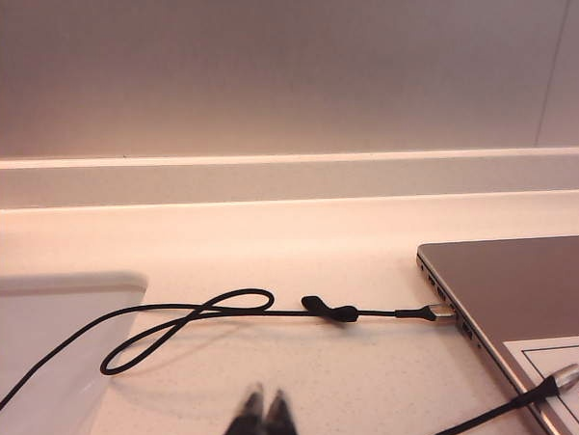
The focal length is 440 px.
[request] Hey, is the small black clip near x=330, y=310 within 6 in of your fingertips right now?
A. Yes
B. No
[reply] B
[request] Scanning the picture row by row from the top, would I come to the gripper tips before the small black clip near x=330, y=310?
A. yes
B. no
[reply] B
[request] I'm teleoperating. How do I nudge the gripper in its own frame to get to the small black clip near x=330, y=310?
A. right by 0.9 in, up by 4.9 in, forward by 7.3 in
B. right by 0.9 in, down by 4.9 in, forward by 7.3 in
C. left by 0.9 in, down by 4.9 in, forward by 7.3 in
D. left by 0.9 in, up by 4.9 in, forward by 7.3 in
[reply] B
